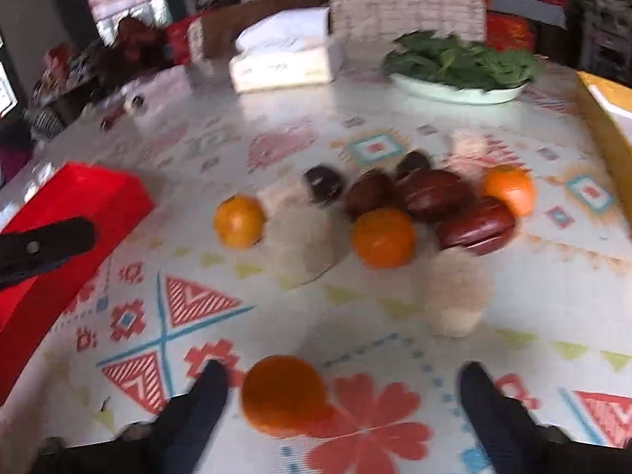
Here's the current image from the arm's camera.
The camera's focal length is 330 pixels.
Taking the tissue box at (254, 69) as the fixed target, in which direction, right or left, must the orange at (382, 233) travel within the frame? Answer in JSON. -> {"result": "left"}
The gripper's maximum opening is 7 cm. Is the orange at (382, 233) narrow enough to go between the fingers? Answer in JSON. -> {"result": true}
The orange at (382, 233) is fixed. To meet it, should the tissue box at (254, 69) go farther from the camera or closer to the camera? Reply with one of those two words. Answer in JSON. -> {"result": "closer"}
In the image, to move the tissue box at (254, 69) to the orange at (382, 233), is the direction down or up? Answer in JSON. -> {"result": "down"}
